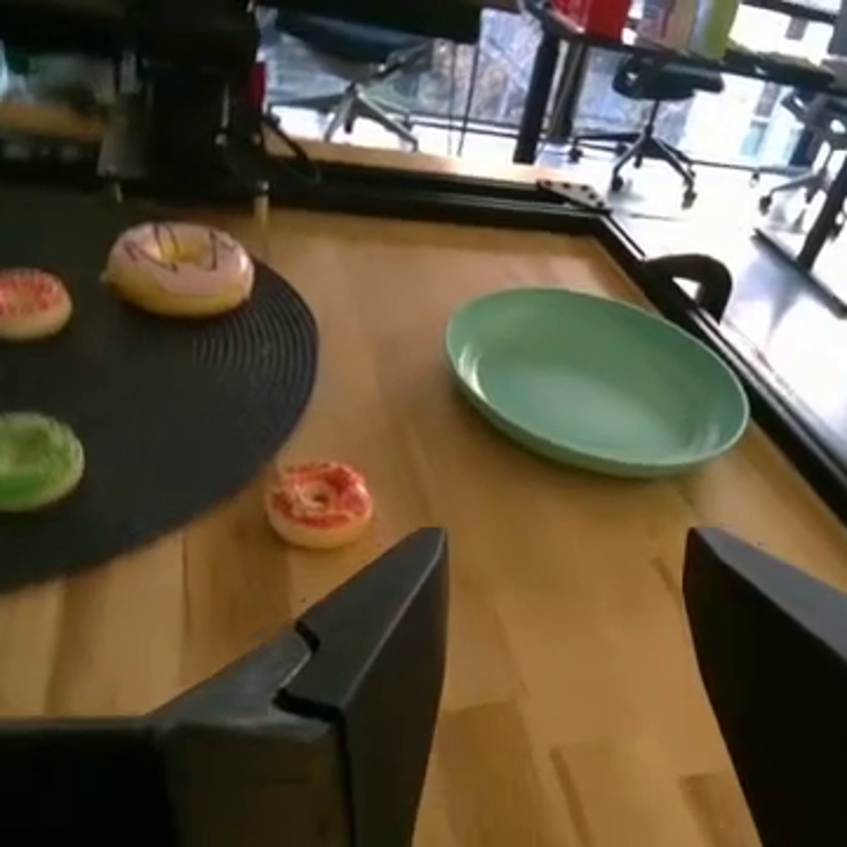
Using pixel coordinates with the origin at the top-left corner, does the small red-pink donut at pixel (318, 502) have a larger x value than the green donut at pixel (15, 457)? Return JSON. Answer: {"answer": "yes"}
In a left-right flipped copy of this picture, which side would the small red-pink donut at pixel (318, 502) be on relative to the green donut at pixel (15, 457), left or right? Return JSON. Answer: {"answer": "left"}
